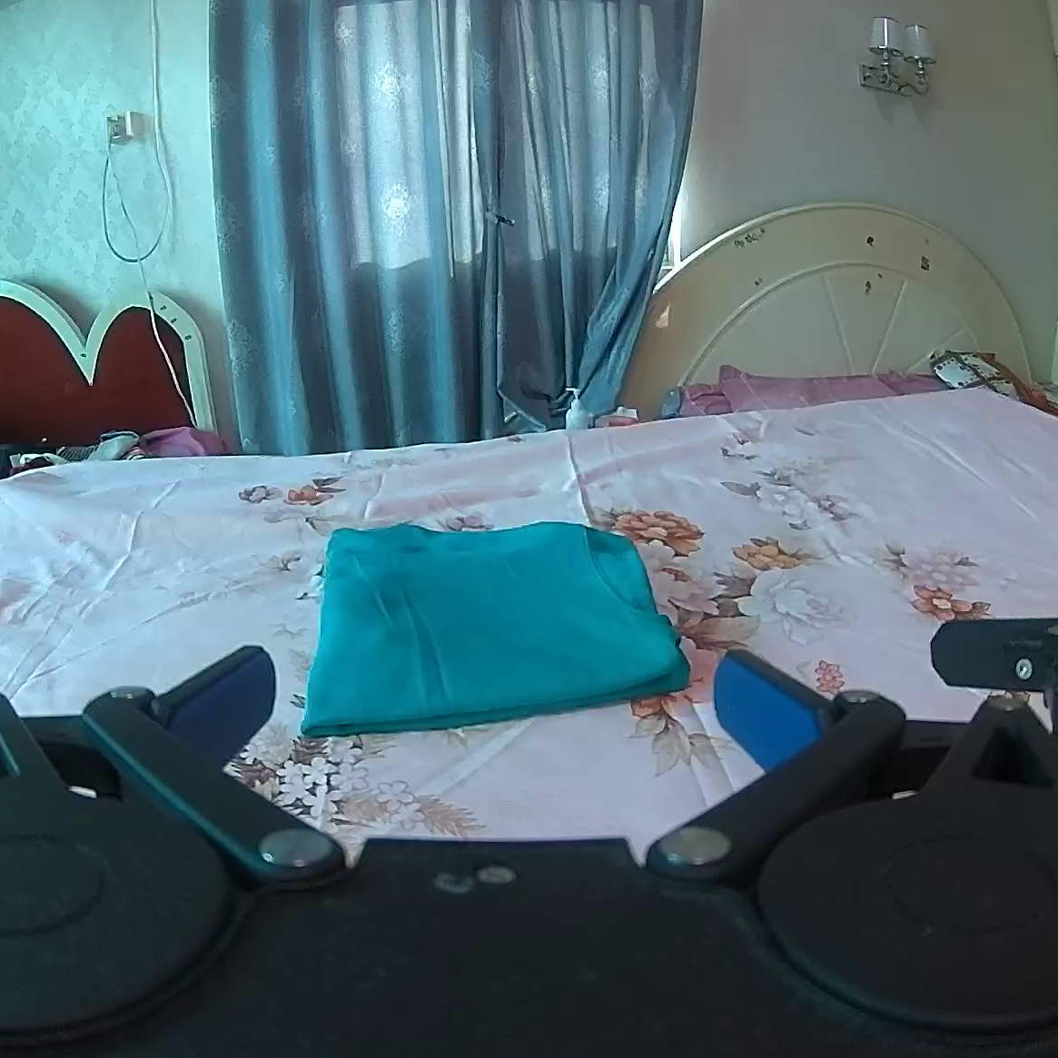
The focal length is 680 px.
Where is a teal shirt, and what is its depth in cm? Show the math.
Location: (488, 626)
Edges: (319, 633), (659, 612)
Apparent size = sqrt((659 - 319)**2 + (633 - 612)**2) = 341 px
True size ~ 24.7 cm
Depth = focal length * true size / apparent size = 680 * 24.7 / 341 = 49.3 cm
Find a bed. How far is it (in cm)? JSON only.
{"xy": [923, 476], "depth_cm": 73.7}
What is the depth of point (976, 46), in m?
1.580
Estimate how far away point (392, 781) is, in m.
0.371
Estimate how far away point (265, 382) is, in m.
1.815
